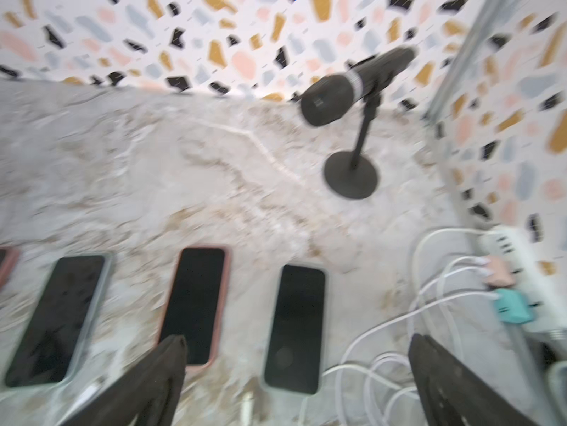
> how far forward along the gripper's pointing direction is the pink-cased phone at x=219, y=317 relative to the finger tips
About 16.0 centimetres
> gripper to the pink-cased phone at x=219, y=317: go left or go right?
Left
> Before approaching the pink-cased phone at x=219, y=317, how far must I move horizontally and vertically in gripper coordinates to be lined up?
Left: 10.9 centimetres, down: 16.8 centimetres
